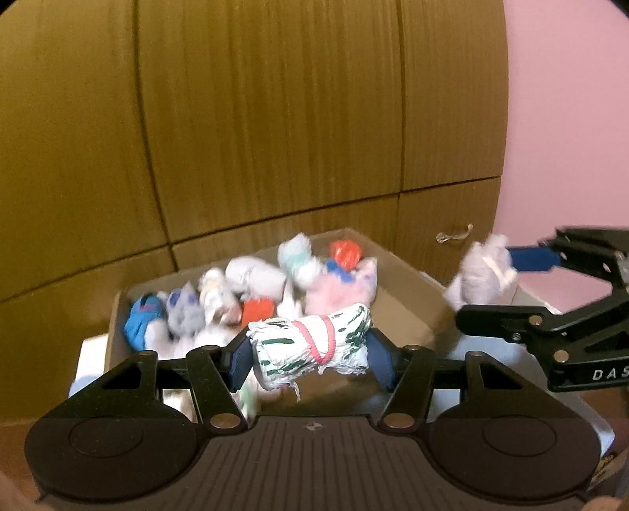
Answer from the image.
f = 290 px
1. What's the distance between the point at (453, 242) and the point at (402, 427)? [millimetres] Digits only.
575
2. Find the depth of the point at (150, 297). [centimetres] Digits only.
29.3
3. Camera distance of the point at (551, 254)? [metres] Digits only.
0.146
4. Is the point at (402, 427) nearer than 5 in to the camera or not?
yes
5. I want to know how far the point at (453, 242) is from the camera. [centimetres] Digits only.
55.5
